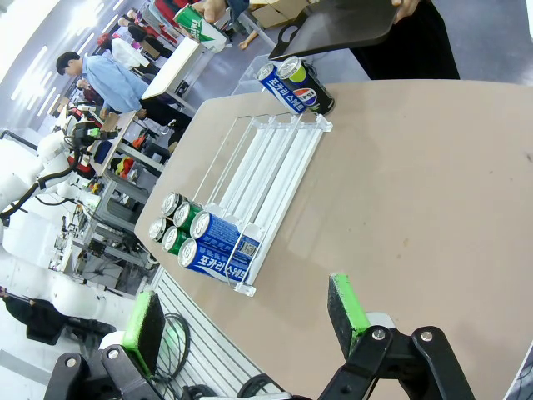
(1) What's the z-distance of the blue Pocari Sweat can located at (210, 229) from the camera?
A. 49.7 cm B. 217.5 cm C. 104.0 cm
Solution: A. 49.7 cm
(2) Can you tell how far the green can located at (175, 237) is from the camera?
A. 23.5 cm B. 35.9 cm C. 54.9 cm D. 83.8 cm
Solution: C. 54.9 cm
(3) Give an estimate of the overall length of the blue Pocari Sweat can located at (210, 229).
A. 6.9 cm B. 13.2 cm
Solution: B. 13.2 cm
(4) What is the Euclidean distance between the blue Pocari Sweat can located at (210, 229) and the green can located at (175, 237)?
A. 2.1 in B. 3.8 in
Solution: B. 3.8 in
